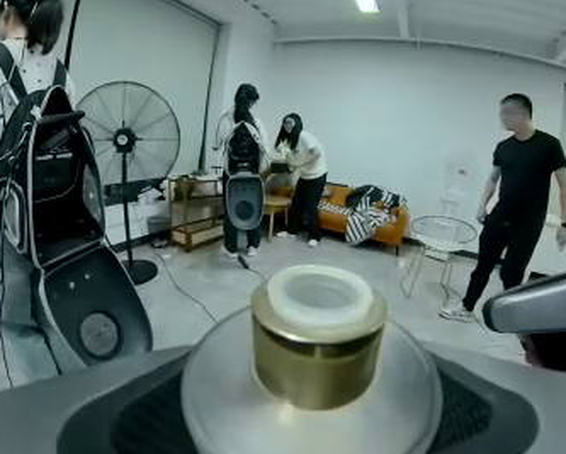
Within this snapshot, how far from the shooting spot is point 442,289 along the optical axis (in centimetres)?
212.7

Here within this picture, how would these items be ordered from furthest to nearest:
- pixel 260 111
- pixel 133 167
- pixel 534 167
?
pixel 260 111
pixel 133 167
pixel 534 167

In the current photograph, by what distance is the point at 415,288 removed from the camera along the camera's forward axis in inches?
85.07

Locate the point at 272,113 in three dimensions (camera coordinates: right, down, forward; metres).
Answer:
(-0.179, -1.774, 3.797)

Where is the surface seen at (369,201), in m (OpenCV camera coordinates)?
(1.100, -0.323, 3.128)

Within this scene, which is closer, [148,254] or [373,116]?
[148,254]

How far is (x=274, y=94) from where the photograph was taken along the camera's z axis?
371.7 cm

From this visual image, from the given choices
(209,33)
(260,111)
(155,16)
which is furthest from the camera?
(260,111)

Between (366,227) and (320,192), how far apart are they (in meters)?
0.68

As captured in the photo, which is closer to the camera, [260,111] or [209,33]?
[209,33]

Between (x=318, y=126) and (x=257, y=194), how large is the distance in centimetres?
184.4

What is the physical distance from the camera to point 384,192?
314.0 cm

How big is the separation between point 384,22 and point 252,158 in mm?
2633

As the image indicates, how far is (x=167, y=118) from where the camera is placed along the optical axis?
174.9 centimetres

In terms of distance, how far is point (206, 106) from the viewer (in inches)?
122.47

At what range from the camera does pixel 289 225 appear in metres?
3.25

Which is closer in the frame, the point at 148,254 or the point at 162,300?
the point at 162,300

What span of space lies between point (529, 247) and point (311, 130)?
3.06m

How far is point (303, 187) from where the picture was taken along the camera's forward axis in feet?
9.78

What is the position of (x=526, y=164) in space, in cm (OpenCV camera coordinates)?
(148.7, -38.4, 115.8)

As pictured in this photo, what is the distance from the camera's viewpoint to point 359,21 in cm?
279.2

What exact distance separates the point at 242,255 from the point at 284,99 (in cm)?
253.6

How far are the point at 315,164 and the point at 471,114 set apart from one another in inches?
84.06
